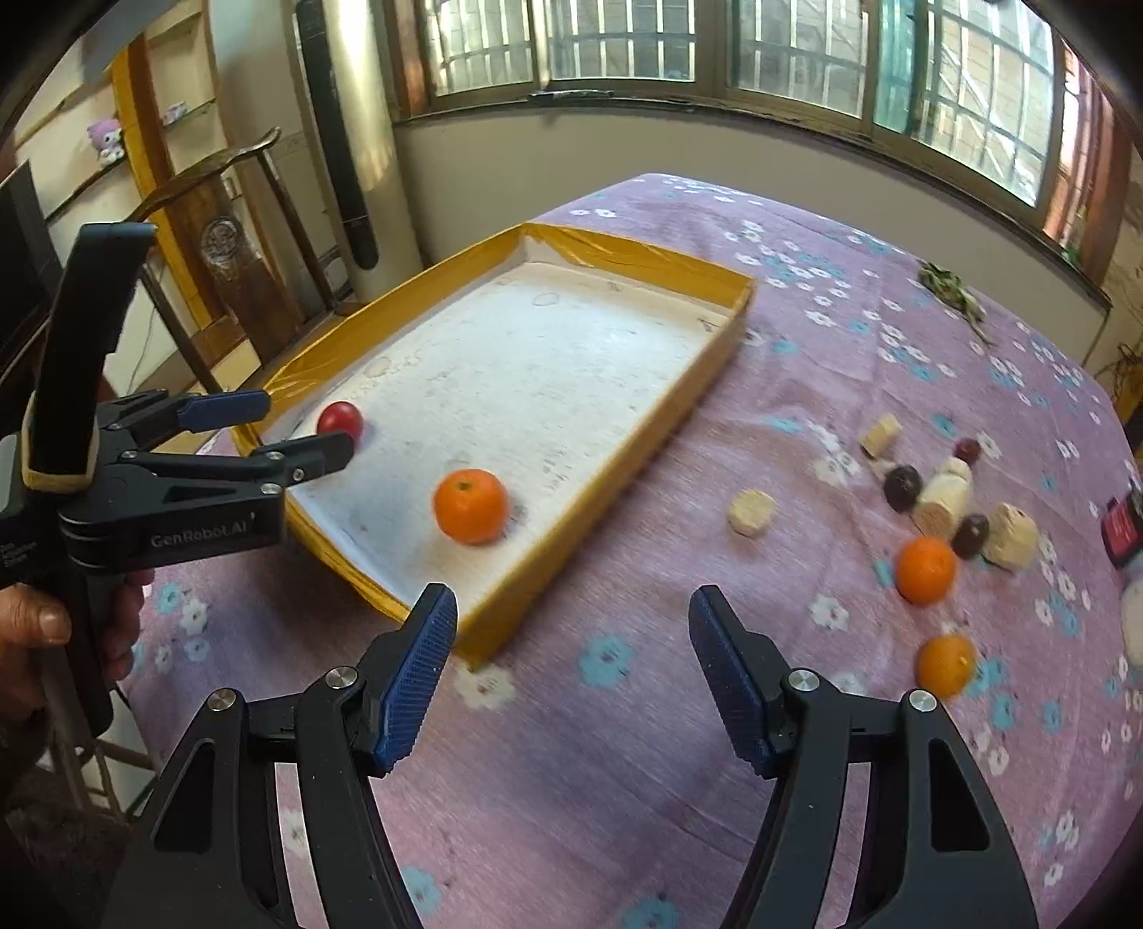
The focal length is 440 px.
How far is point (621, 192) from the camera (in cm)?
52.2
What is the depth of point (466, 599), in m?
0.189
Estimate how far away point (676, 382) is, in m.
0.208
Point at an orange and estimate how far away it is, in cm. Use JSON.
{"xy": [472, 506], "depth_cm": 18.8}
